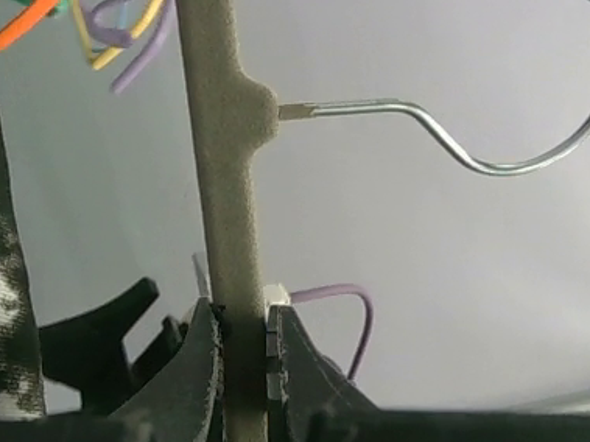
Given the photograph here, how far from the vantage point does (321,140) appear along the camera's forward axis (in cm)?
73.9

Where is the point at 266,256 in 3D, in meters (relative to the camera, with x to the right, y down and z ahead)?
(-0.037, 0.045, 0.786)

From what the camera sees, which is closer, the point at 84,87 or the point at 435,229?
the point at 84,87

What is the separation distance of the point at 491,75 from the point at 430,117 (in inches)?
3.34

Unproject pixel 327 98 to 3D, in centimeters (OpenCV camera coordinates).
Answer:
(3.8, -14.3, 72.4)

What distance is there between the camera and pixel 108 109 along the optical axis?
71.7 cm

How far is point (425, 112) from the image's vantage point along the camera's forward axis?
0.717 m

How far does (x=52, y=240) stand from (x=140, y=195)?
0.439 feet

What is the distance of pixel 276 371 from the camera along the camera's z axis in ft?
0.324

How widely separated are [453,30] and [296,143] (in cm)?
22.0

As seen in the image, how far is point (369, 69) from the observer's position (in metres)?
0.714

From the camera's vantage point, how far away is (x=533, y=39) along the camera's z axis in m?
0.710

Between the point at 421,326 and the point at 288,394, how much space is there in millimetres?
771

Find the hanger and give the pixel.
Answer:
(212, 44)

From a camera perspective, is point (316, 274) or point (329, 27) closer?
point (329, 27)

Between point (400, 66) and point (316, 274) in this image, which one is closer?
point (400, 66)

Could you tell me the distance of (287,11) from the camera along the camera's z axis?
0.689 metres

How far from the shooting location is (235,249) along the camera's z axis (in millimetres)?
127
